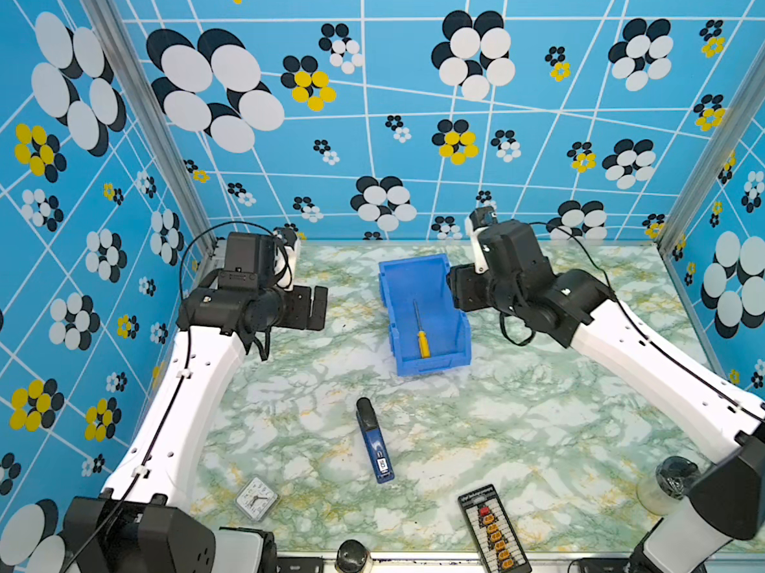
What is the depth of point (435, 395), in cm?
96.0
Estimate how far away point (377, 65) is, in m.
0.924
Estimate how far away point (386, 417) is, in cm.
92.7
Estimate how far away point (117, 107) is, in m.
0.895
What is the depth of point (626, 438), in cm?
90.4
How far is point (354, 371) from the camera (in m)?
0.997
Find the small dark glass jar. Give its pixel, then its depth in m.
(353, 559), 0.678 m
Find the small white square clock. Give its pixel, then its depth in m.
(256, 498), 0.815 m
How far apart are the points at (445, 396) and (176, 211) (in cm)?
75.7
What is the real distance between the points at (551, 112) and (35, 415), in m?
1.049
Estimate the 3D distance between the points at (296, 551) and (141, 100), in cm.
88.5
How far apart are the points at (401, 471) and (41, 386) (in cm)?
59.1
